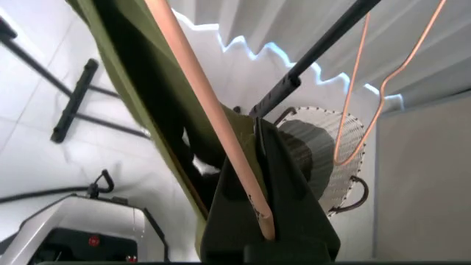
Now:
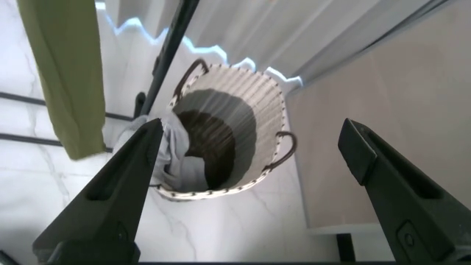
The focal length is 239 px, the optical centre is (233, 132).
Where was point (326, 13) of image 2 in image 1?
[446, 42]
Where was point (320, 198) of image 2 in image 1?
[393, 233]
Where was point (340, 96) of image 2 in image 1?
[444, 134]
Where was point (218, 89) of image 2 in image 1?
[304, 120]
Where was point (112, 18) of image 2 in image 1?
[223, 38]
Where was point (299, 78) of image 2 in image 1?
[399, 96]
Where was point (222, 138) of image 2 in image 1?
[301, 157]
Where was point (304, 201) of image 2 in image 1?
[375, 229]
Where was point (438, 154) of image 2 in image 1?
out of view
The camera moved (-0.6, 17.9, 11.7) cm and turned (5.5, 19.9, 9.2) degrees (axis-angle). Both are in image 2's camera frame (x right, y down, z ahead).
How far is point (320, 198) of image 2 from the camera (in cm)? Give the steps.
Same point in image 1: (393, 233)
Lens distortion: small
Without the rotation = (393, 233) rotated by (-5.5, -19.9, -9.2) degrees = (309, 225)
Shift in y = 225 − 198 = 27 px
Pixels from centre = 225 − 132 = 93 px
Depth = (focal length × move down − pixels from centre × move ahead) ÷ shift = (239 × 17.9 − 93 × 11.7) ÷ 27 = (4278.1 − 1088.1) ÷ 27 = 3190 ÷ 27 = 118.1 cm
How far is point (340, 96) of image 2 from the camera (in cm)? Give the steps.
Same point in image 1: (444, 134)
Lens distortion: small
Without the rotation = (444, 134) rotated by (-5.5, -19.9, -9.2) degrees = (327, 133)
Shift in y = 133 − 96 = 37 px
Pixels from centre = 133 − 132 = 1 px
Depth = (focal length × move down − pixels from centre × move ahead) ÷ shift = (239 × 17.9 − 1 × 11.7) ÷ 37 = (4278.1 − 11.7) ÷ 37 = 4266.4 ÷ 37 = 115.3 cm
